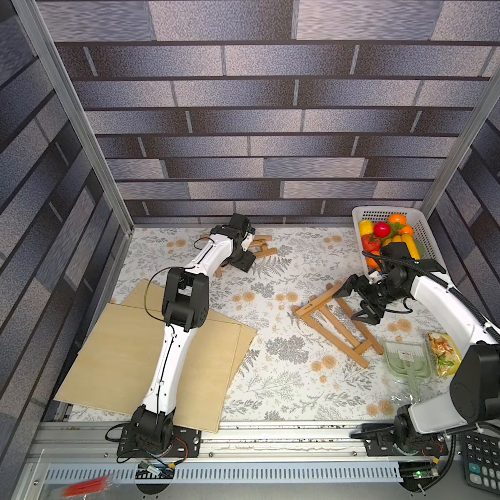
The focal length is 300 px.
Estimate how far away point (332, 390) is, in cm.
83.9
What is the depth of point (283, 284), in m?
1.061
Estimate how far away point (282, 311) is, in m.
0.998
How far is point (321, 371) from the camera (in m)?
0.870
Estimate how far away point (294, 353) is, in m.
0.902
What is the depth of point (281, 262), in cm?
112.5
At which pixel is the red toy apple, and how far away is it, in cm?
(382, 229), 109.0 cm
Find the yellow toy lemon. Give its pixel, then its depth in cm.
(366, 228), 114.0 cm
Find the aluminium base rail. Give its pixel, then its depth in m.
(320, 458), 0.749 m
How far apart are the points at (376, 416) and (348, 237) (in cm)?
63.9
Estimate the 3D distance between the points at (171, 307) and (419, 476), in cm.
70.6
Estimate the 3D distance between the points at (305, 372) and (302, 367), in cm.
1.6
